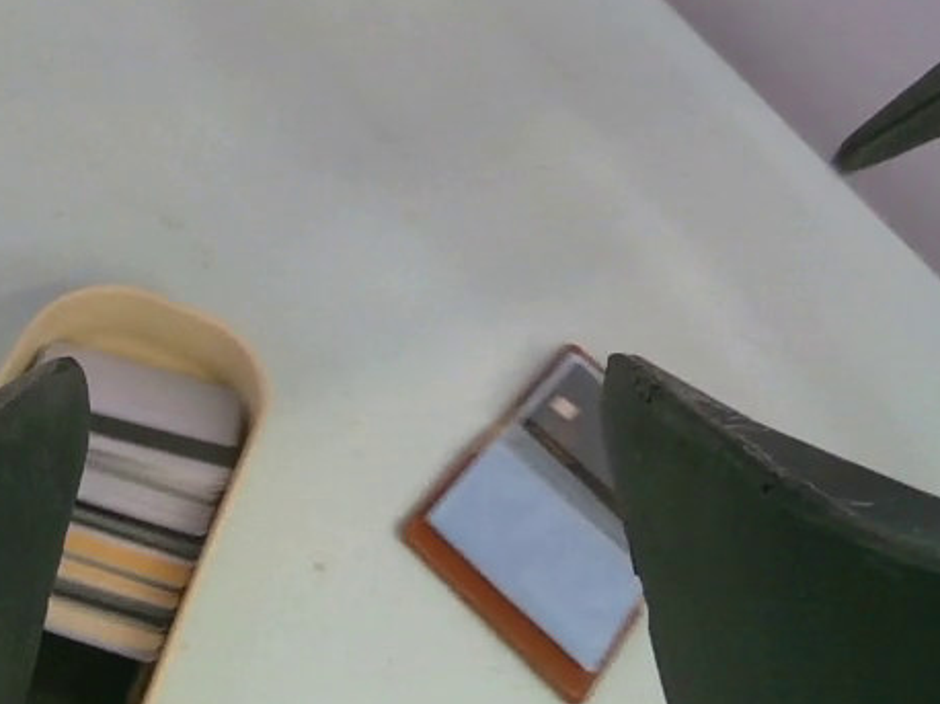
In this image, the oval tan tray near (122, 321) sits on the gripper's left.
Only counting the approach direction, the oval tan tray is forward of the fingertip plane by 15 cm.
